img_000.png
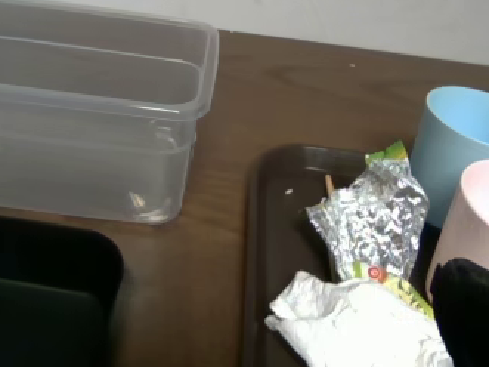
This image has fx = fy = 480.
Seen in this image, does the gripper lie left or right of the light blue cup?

Left.

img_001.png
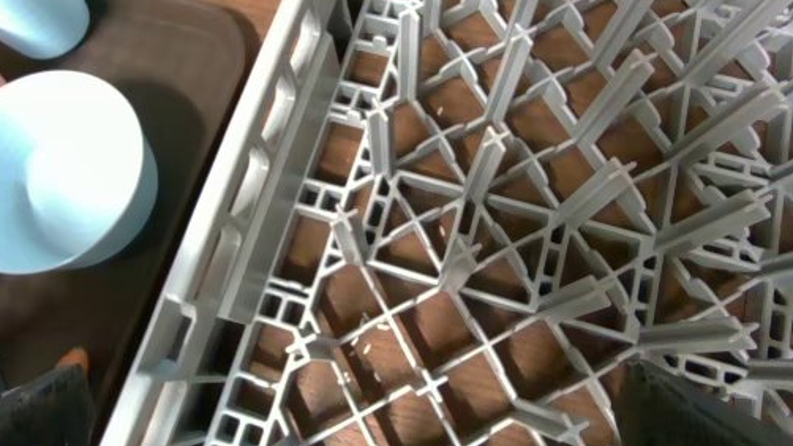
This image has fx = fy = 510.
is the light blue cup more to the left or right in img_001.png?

Left.

